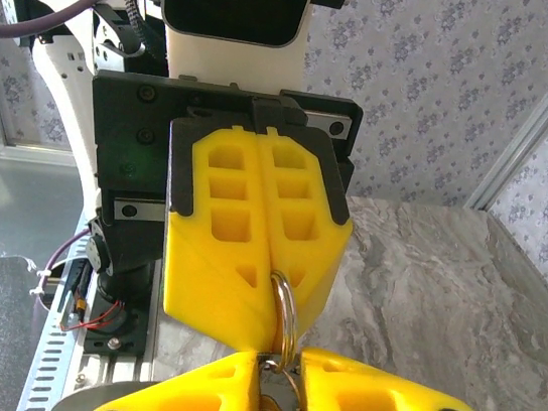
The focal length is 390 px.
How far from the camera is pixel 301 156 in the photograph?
4.85 inches

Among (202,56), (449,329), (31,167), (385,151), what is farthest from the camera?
(385,151)

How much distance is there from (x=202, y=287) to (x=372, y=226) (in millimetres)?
696

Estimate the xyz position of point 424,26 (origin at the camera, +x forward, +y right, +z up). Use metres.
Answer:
(0.667, 0.253, 0.301)

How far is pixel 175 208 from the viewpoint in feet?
0.33

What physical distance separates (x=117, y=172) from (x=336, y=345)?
468mm

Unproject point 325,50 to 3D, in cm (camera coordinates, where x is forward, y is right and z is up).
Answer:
(67.3, 8.8, 26.1)

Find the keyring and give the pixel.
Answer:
(285, 300)

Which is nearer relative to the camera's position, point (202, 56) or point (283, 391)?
point (283, 391)

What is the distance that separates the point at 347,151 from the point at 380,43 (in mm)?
586

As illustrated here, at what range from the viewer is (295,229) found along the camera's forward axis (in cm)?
11.1

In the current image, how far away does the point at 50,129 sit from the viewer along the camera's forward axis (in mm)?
704

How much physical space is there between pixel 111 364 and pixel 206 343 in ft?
0.37

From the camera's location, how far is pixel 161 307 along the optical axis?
522mm

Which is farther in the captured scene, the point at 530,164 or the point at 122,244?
the point at 530,164

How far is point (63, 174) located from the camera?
0.67 m

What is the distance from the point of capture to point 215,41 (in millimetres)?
138

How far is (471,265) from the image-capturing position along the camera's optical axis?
742 millimetres
